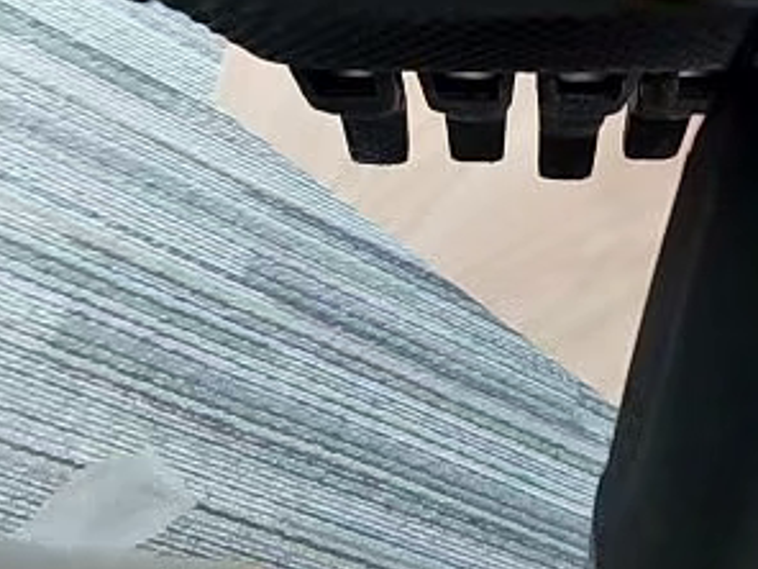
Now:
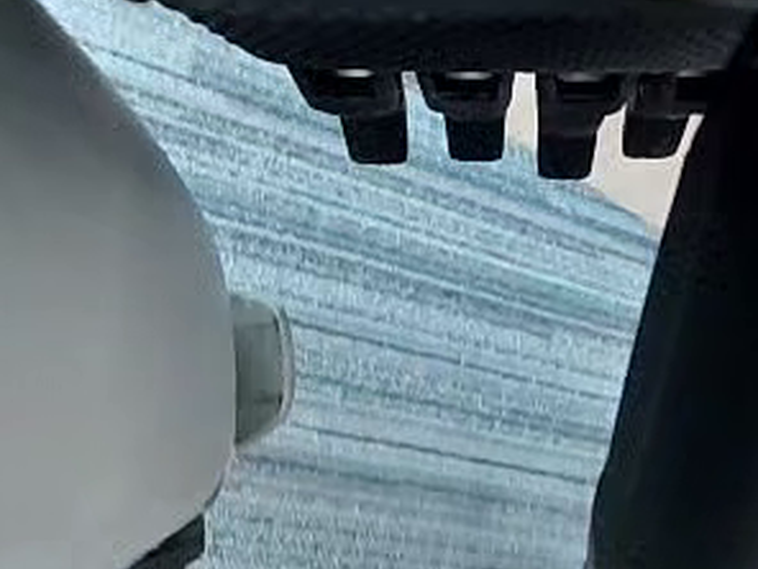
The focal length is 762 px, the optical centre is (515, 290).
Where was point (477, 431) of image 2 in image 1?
out of view
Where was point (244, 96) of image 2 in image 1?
[293, 300]
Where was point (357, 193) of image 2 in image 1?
[392, 407]
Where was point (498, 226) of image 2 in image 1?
[533, 452]
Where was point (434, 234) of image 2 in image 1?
[466, 456]
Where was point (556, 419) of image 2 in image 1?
out of view
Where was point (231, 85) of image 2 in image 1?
[282, 289]
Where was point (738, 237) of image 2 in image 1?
on the gripper
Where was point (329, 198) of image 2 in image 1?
[362, 411]
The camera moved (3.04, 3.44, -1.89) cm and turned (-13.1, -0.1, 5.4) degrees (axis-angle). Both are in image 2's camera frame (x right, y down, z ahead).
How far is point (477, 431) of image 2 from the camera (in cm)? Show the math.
In image 1: out of view, so can't triangulate
Depth ≈ 53.1 cm
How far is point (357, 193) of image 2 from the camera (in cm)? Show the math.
In image 1: (392, 407)
Lens distortion: small
Corrected for the turn = (392, 407) rotated by (13.1, 0.1, -5.4) degrees = (398, 243)
Parallax in y = 243 − 193 = 50 px
Pixels from centre = 243 − 290 = -47 px
Depth = (focal length × move down − pixels from centre × move ahead) / parallax = (762 × 3.44 − (-47) × (-1.89)) / 50 = (2621.28 − 88.83) / 50 = 2532.45 / 50 = 50.6 cm
